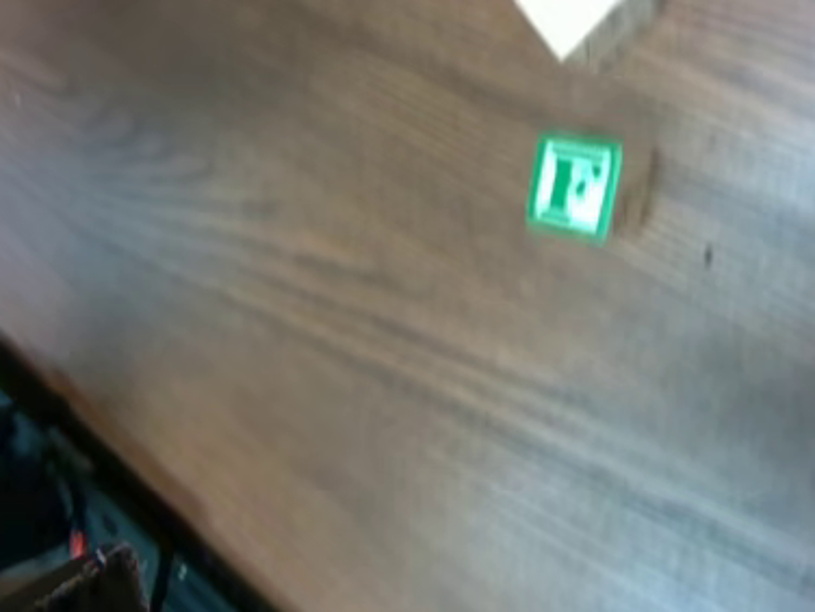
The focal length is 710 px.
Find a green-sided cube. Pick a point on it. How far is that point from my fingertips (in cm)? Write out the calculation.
Where the fingertips would meet: pixel (478, 581), depth ~ 9.5 cm
Green-sided cube: pixel (579, 161), depth ~ 22.1 cm
Forward = object depth - fingertip depth = 22.1 - 9.5 = 12.6 cm
Right of the fingertips ~ 3.2 cm
Down from the fingertips ~ -8.5 cm
Total distance = sqrt(forward**2 + right**2 + down**2) = sqrt(12.6**2 + 3.2**2 + (-8.5)**2) = 15.5 cm
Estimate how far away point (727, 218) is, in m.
0.229
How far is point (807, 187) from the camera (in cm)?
21.6
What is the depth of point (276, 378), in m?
0.355
